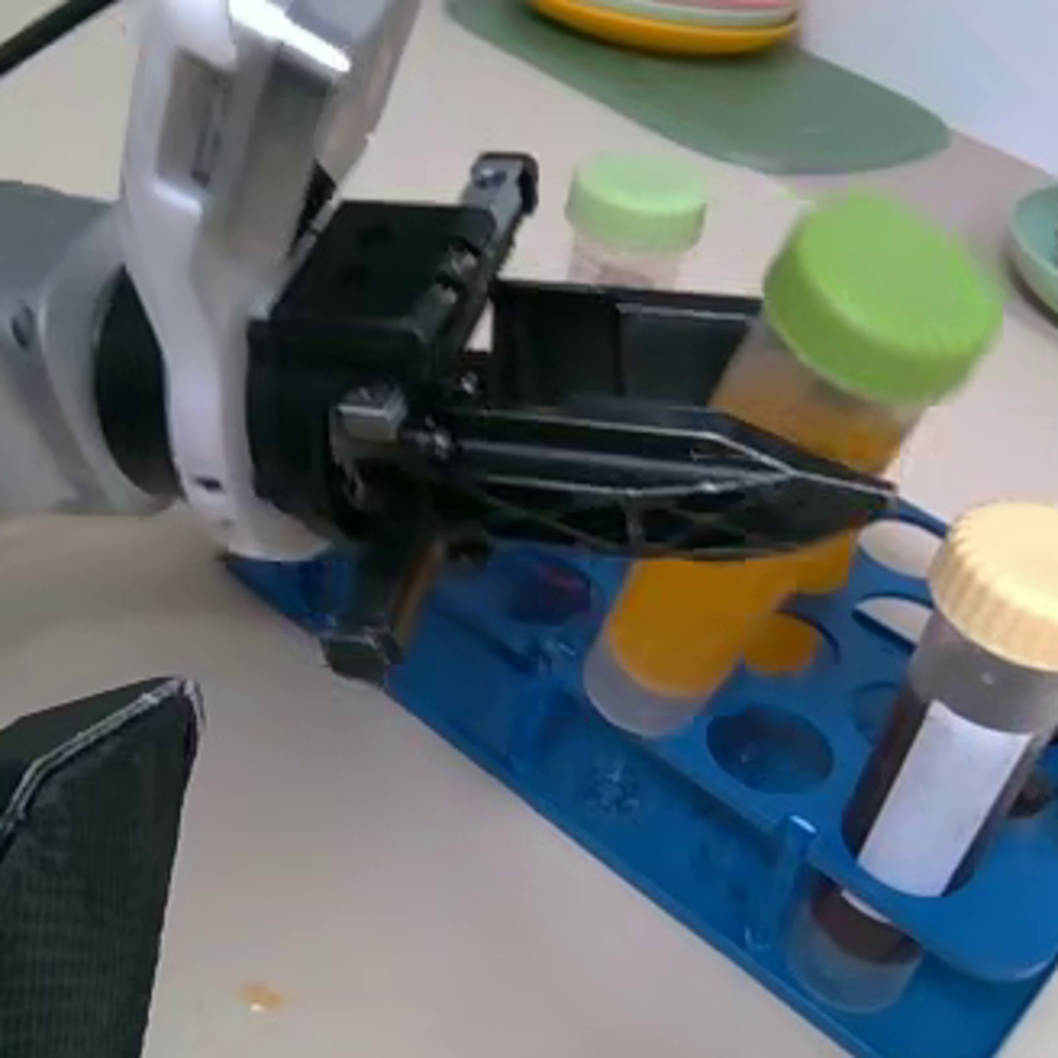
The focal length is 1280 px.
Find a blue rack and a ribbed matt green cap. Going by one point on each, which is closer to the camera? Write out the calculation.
Blue rack: pixel (714, 817), depth ~ 27.6 cm
Ribbed matt green cap: pixel (878, 301), depth ~ 19.8 cm
Depths: 19.8 < 27.6
Answer: ribbed matt green cap
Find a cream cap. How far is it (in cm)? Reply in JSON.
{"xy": [1030, 582], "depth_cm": 20.3}
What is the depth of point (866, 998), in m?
0.271
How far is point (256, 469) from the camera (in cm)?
22.4
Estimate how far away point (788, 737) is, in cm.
28.4
